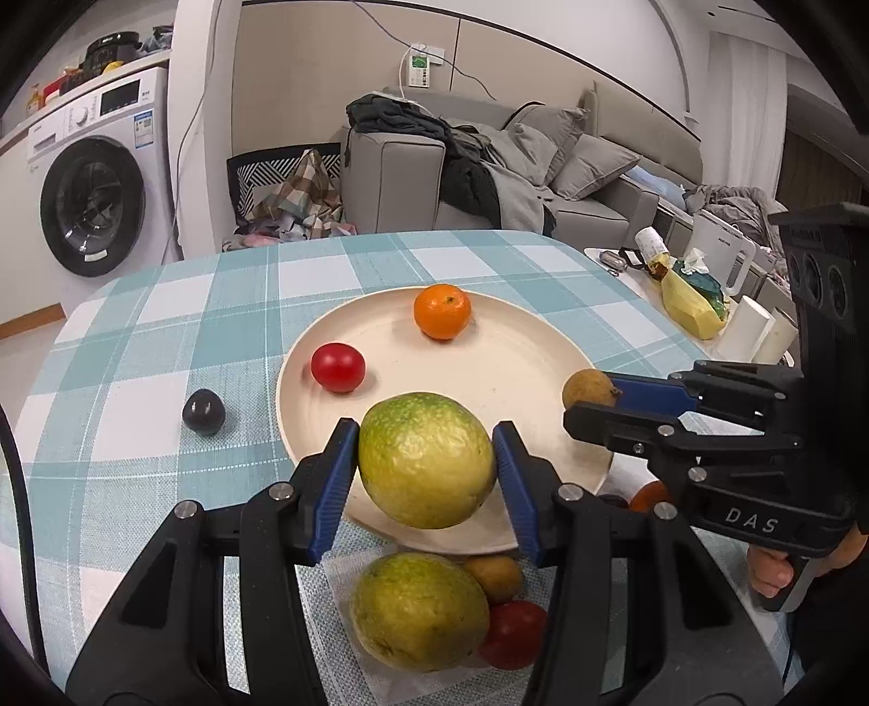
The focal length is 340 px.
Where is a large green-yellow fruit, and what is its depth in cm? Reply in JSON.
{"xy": [427, 459], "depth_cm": 8.8}
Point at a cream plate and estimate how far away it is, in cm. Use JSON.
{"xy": [522, 380], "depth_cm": 24.3}
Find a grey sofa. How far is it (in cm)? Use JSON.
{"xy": [395, 186], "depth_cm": 95.8}
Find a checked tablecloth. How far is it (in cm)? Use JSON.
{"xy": [163, 348], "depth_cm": 23.5}
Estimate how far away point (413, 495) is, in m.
0.086
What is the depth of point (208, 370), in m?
0.228
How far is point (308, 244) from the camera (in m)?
0.420
